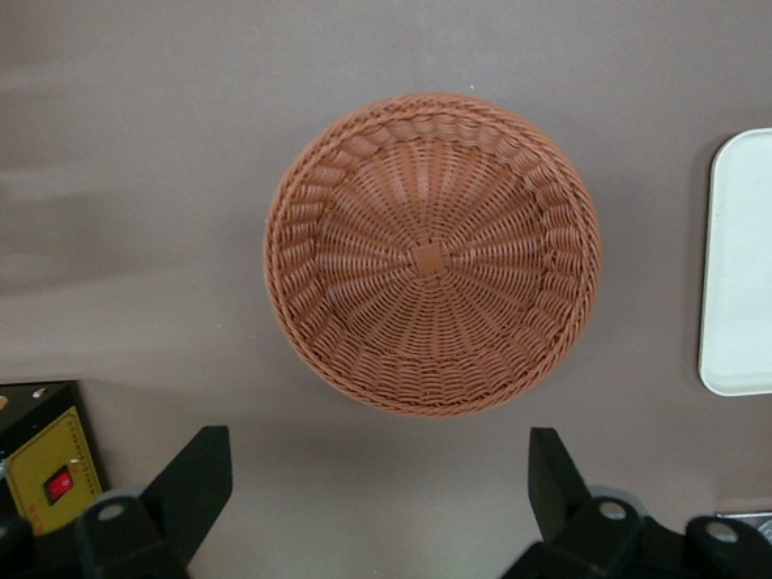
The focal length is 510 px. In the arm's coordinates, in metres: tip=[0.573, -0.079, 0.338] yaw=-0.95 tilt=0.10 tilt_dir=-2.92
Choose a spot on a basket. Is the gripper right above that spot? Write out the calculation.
Basket: pixel (433, 255)
Going straight down, the gripper lands at: (420, 238)
Offset right in the picture: about 0.011 m
Offset up in the picture: about -0.017 m
Picture right, in the arm's axes = (cos(yaw), sin(yaw)) = (cos(-0.95), sin(-0.95)) = (0.582, -0.813)
Picture up, in the arm's axes = (-sin(yaw), cos(yaw)) = (0.813, 0.582)
Move = offset right * picture right + offset up * picture up = 0.011 * (0.582, -0.813) + (-0.017) * (0.813, 0.582) = (-0.007, -0.019) m
New position = tip + move = (0.573, -0.079) + (-0.007, -0.019) = (0.566, -0.098) m
Length of the move = sqrt((-0.007)^2 + (-0.019)^2) = 0.02025 m
Lined up (within 0.02 m)? 0.02025 >= 0.02, so no
